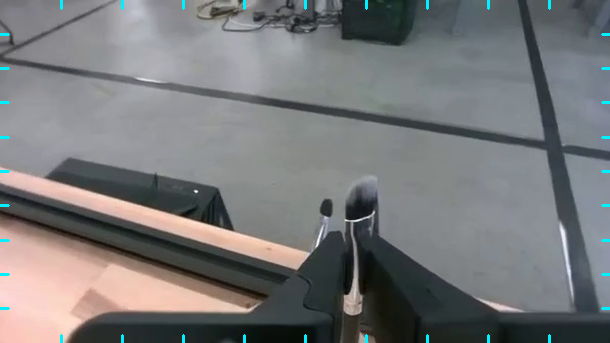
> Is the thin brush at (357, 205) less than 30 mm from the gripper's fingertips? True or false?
true
